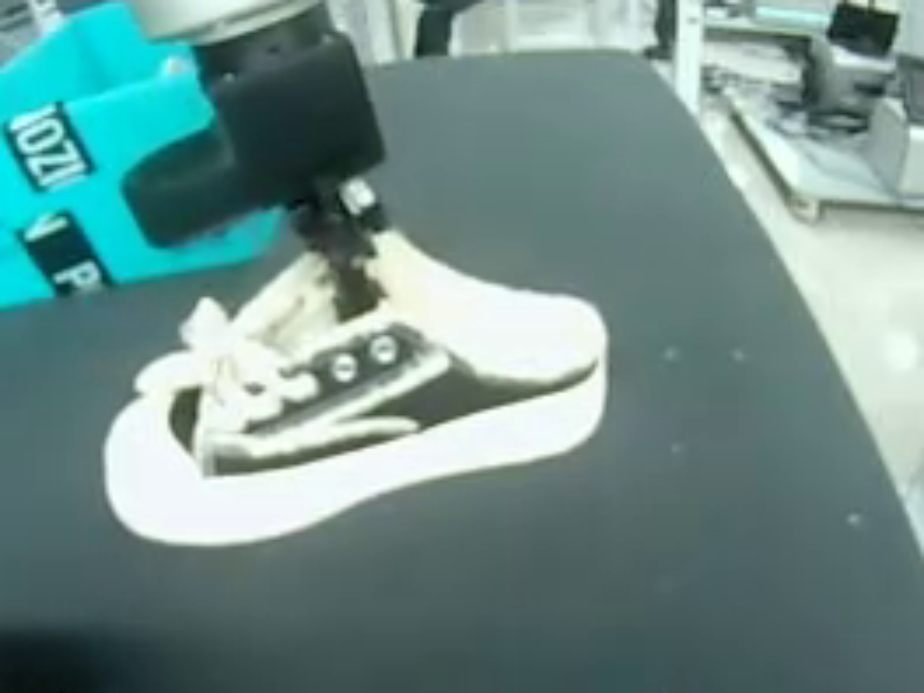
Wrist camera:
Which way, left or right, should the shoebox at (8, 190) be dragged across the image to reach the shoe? right
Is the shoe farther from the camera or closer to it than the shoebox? closer
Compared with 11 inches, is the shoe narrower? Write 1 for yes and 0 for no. 1
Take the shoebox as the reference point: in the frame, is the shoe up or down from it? down
